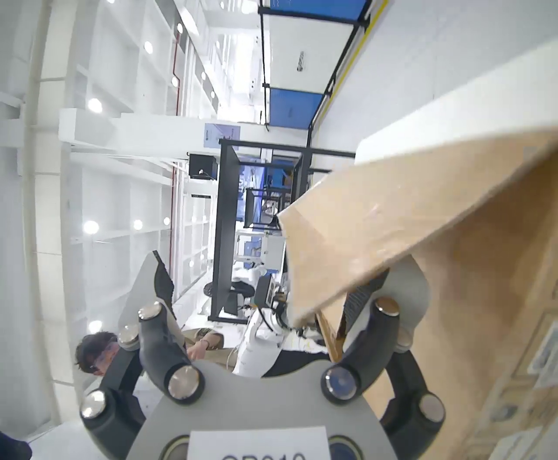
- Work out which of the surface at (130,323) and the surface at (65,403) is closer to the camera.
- the surface at (130,323)
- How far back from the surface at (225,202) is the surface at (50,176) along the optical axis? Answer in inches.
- 74.9 in
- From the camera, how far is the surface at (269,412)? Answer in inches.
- 2.0 in
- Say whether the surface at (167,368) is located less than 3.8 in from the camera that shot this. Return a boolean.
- true
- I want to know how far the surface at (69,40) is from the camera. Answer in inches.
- 96.0 in
